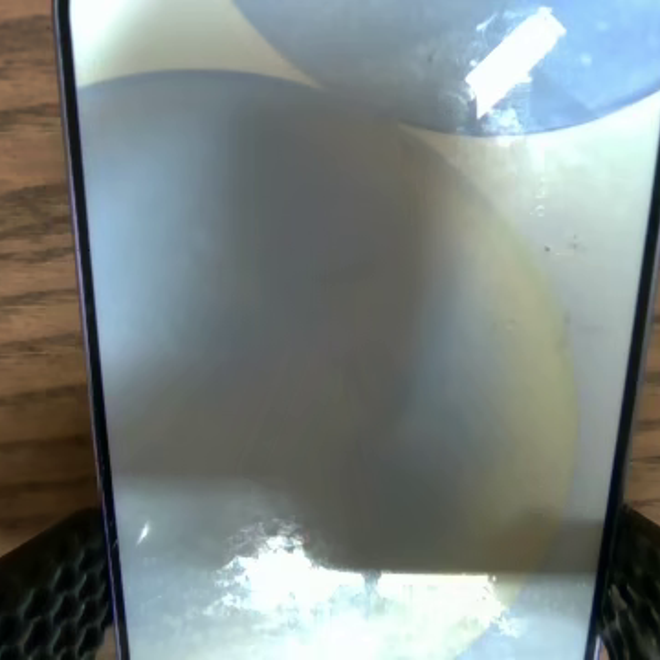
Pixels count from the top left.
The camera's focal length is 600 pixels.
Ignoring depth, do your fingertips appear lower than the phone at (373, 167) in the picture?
Yes.
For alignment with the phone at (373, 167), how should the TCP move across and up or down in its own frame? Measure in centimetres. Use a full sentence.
The gripper should go 0.5 cm to the right and 5.7 cm up.
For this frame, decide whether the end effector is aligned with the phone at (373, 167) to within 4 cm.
No
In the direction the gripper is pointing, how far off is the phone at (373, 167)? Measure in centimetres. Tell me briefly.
1.0 cm ahead.
